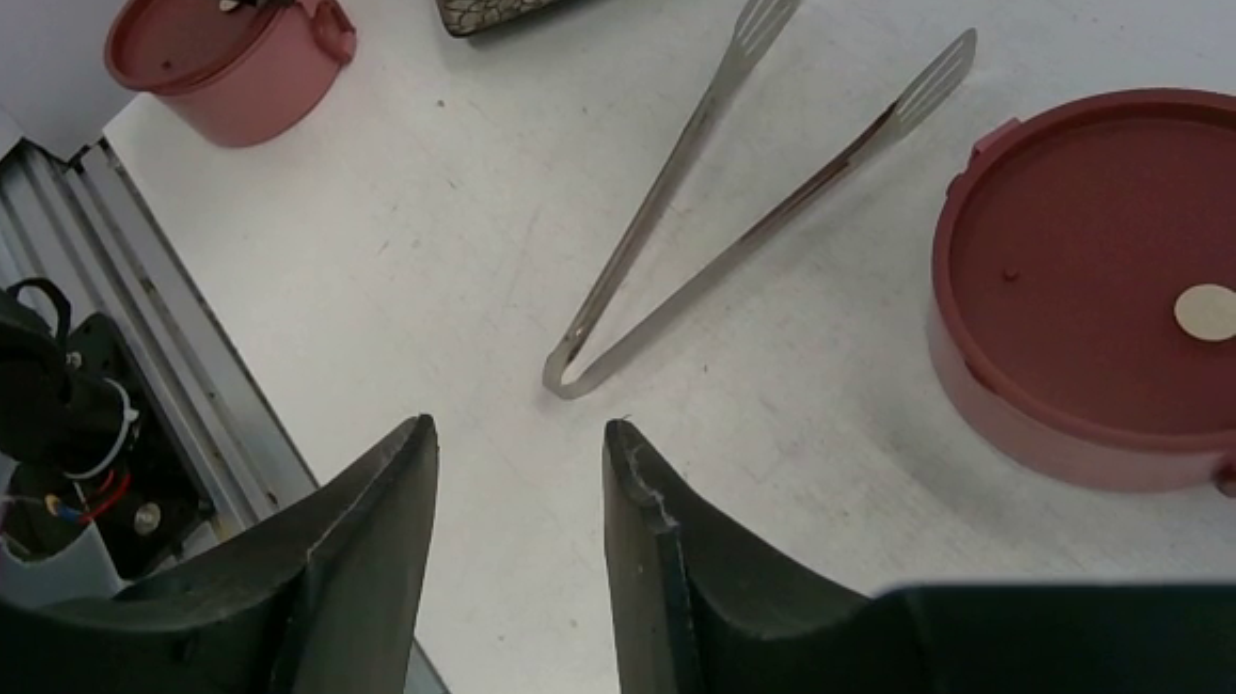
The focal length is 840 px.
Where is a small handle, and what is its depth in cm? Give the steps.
Location: (331, 28)
Opposite edges: (317, 7), (351, 59)
Apparent size = √((351 − 317)² + (59 − 7)²) = 62 px
True size ≈ 4.2 cm
Distance = focal length × true size ÷ apparent size = 840 × 4.2 ÷ 62 = 56.9 cm
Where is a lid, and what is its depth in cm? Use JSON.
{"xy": [1091, 214], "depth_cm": 32.3}
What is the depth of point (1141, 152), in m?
0.323
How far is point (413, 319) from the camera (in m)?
0.502
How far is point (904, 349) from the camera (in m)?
0.392
